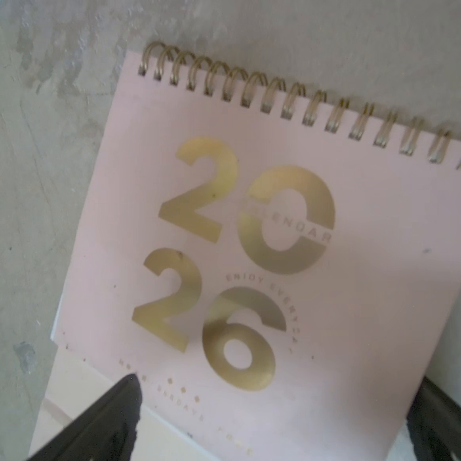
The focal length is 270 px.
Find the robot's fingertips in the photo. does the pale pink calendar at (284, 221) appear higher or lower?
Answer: Higher.
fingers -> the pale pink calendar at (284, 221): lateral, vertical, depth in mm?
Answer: Right 4 millimetres, up 47 millimetres, forward 30 millimetres.
